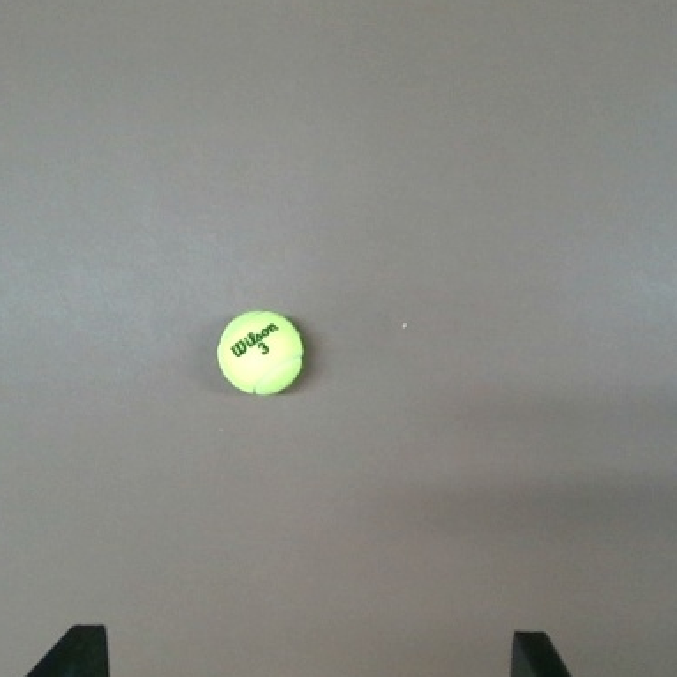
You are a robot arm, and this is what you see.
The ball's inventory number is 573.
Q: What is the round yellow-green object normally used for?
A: Playing tennis.
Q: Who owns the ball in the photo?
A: Can't tell from the photo.
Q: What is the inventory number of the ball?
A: 573
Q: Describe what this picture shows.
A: A yellow-green Wilson tennis ball marked with a 3 sits on a plain grey surface, with two black gripper tips at the bottom edge.
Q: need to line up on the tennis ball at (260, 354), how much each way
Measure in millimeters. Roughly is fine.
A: Move 63 mm left and 73 mm up to align with the tennis ball at (260, 354).
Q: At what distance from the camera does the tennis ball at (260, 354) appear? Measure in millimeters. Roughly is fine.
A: 533 mm from the camera.
